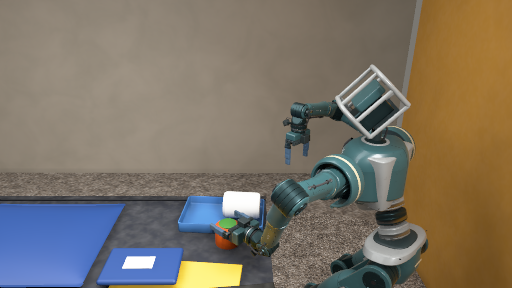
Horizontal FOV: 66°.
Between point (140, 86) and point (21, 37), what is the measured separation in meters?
1.01

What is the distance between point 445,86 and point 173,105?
2204 millimetres

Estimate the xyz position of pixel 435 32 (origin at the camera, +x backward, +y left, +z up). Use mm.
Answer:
(-2256, -1036, 643)

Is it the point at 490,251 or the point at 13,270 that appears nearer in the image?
the point at 13,270

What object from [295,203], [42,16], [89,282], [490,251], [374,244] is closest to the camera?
[295,203]

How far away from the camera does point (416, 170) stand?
249.4cm

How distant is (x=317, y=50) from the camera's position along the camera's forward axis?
3.31m

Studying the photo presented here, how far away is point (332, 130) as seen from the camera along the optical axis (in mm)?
3590

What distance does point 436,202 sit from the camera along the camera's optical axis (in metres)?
2.23

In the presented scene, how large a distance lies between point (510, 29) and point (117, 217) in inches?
71.45

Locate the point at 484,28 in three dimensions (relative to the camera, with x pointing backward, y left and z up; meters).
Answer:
(-1.796, -1.050, 0.531)

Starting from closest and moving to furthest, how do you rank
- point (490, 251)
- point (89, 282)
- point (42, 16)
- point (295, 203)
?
1. point (295, 203)
2. point (89, 282)
3. point (490, 251)
4. point (42, 16)

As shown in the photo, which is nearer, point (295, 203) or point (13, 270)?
point (295, 203)

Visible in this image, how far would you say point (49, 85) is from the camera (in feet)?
11.02

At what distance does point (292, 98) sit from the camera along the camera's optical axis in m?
3.46

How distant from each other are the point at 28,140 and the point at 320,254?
109.03 inches

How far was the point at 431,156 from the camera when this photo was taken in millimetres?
2296

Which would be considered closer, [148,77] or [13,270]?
[13,270]

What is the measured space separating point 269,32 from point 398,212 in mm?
2193

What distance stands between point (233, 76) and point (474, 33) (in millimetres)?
1948

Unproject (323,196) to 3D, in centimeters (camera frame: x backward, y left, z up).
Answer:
(-121.0, -20.9, -16.2)

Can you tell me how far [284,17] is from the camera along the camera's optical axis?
3.20m

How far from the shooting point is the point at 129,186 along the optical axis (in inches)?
135.96
